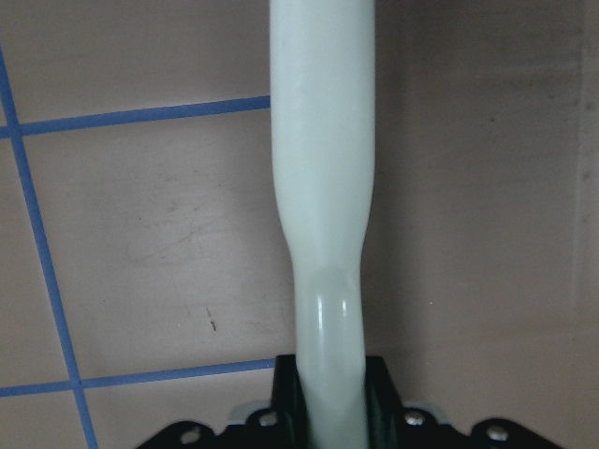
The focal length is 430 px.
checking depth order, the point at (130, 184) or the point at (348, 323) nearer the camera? The point at (348, 323)
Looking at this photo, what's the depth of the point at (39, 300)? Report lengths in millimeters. 394 mm
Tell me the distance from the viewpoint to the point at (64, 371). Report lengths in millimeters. 410 mm
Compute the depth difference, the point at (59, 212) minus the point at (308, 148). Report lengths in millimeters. 224 mm
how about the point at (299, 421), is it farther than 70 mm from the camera Yes
